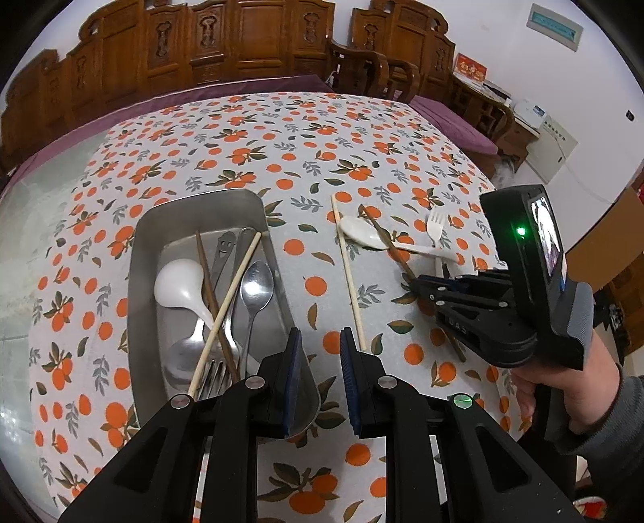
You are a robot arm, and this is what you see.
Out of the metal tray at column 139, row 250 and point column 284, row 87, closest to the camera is the metal tray at column 139, row 250.
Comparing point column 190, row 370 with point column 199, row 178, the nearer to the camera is point column 190, row 370.
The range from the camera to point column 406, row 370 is 0.20 m.
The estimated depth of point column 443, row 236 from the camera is 0.30 m.
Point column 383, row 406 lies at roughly 0.07 m from the camera.
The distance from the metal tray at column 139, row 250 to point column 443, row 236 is 0.35 m.
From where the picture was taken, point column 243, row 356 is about 0.19 m away.
